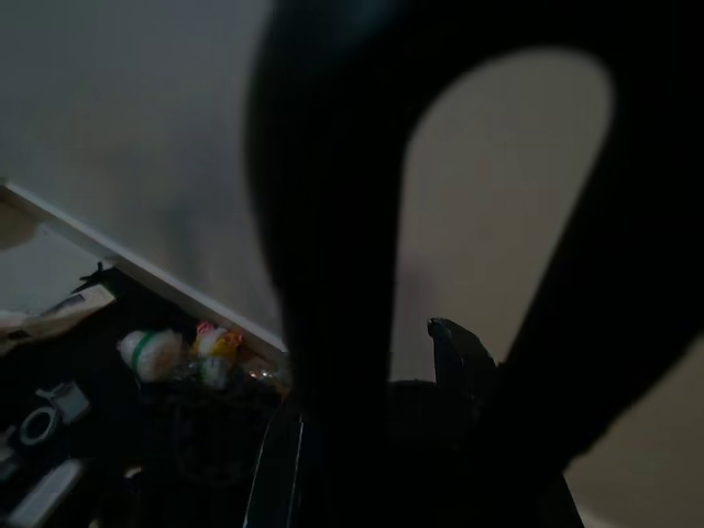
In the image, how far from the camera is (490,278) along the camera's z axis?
14.92 inches

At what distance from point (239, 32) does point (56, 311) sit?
27.52 inches

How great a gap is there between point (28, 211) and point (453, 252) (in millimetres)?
1059

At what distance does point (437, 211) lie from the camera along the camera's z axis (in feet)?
1.19

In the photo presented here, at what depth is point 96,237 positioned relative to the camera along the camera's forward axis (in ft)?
2.89

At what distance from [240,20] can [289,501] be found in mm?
358

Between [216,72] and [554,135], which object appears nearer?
[554,135]

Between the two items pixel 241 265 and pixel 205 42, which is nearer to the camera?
pixel 205 42

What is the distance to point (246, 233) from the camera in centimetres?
55.4

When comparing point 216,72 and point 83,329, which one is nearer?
point 216,72

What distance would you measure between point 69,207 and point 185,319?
321 mm

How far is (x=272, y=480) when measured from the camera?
71mm

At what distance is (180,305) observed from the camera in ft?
2.75

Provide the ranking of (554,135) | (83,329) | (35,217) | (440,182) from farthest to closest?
(35,217) → (83,329) → (440,182) → (554,135)

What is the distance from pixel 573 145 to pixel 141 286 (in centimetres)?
84.1

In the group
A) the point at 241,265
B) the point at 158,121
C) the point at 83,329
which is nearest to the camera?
the point at 158,121

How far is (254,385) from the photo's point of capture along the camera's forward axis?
732 mm

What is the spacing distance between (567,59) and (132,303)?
0.85 metres

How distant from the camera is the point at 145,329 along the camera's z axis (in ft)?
2.71

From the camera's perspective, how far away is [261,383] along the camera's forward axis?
2.412 ft

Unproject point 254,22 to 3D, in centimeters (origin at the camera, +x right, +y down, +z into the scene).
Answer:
(-7.0, -17.7, 33.3)

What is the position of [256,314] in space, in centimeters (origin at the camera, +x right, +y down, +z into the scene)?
(-14.4, 8.7, 70.2)

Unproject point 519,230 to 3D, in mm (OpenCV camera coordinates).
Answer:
(128, -21, 331)
